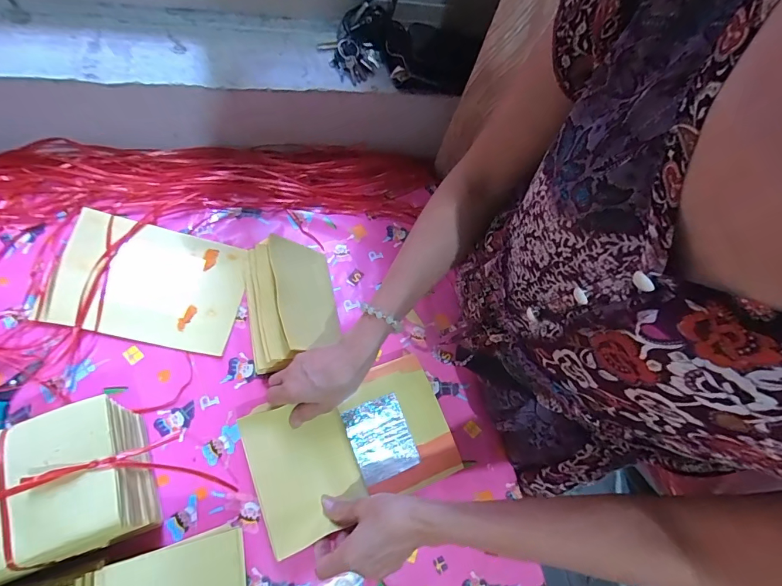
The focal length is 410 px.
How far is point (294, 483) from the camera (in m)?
0.46
